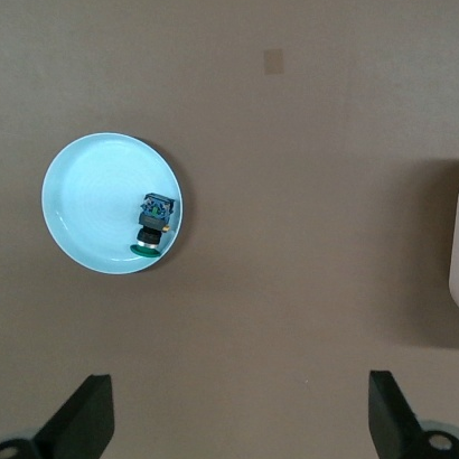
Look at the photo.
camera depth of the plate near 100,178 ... 57cm
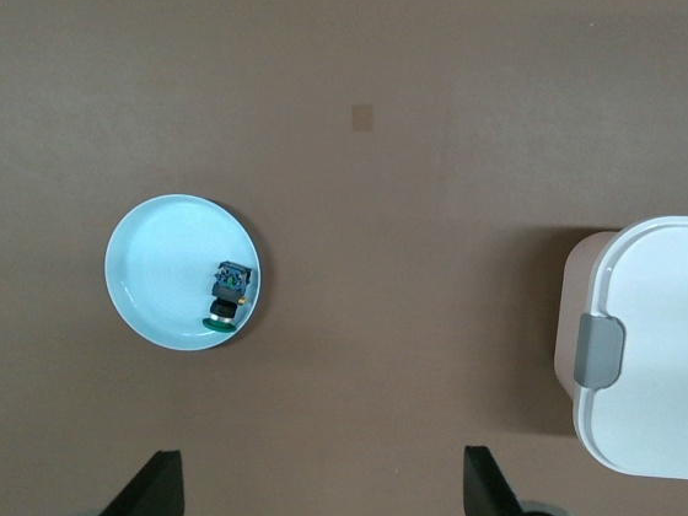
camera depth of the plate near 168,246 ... 56cm
